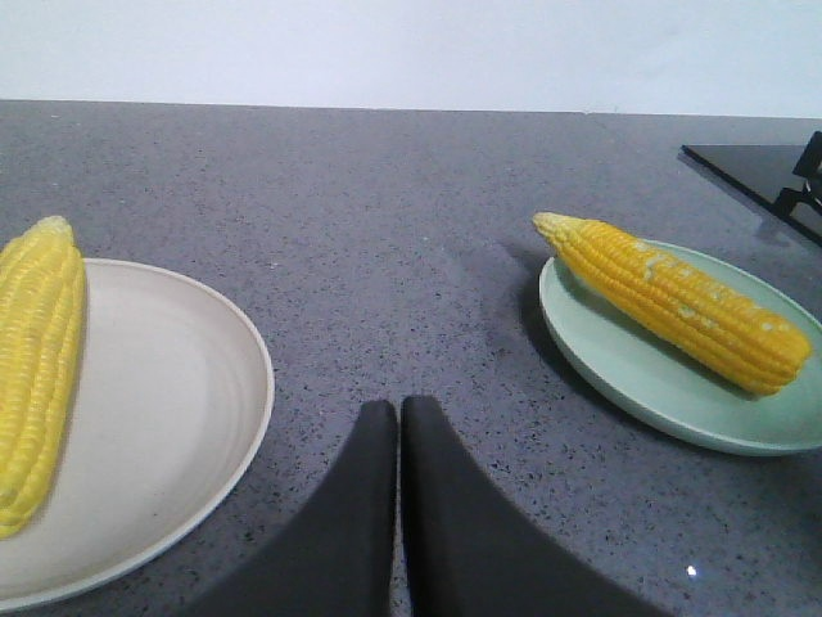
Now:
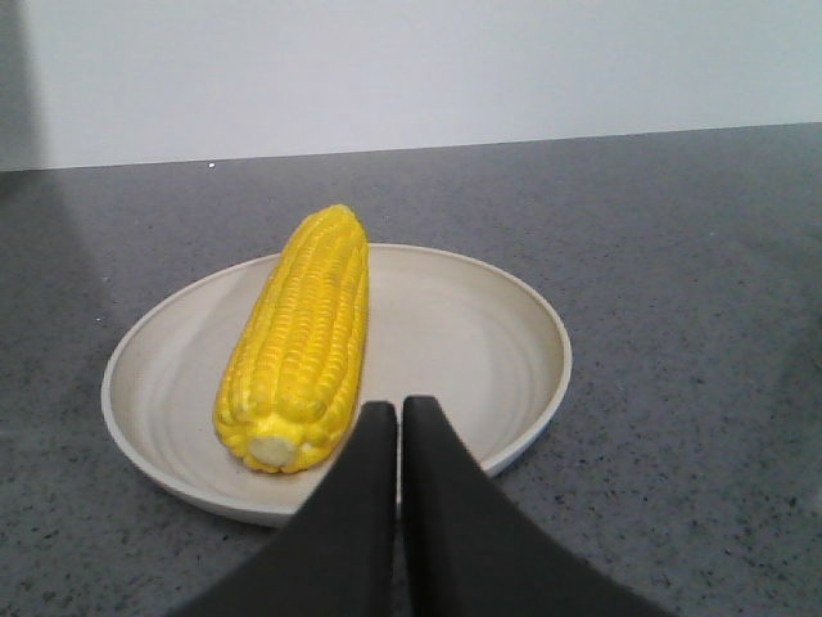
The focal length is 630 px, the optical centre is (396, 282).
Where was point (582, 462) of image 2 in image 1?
[275, 494]
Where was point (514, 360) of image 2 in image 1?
[229, 393]
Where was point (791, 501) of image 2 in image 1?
hidden
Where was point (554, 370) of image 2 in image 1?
[260, 408]
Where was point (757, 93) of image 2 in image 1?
[490, 80]
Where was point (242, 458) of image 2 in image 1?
out of view
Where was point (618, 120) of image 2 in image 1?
[371, 92]
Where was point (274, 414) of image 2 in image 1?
out of view
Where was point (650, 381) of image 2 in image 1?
[346, 404]
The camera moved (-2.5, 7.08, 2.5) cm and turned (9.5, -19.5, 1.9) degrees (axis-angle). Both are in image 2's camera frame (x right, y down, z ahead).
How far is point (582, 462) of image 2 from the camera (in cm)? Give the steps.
Same point in image 1: (275, 494)
Lens distortion: small
Corrected for the turn = (275, 494) rotated by (-9.5, 19.5, -1.9) degrees = (501, 618)
Disparity in y = 618 - 462 = 156 px
Pixels from centre = 618 - 282 = 336 px
Depth = (focal length · move down - pixels from centre · move ahead) / disparity = (630 · 7.08 - 336 · 2.5) / 156 = (4460.4 - 840) / 156 = 3620.4 / 156 = 23.2 cm
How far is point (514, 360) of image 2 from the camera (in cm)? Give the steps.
Same point in image 1: (229, 393)
Lens distortion: small
Corrected for the turn = (229, 393) rotated by (-9.5, 19.5, -1.9) degrees = (451, 503)
Disparity in y = 503 - 360 = 143 px
Pixels from centre = 503 - 282 = 221 px
Depth = (focal length · move down - pixels from centre · move ahead) / disparity = (630 · 7.08 - 221 · 2.5) / 143 = (4460.4 - 552.5) / 143 = 3907.9 / 143 = 27.3 cm
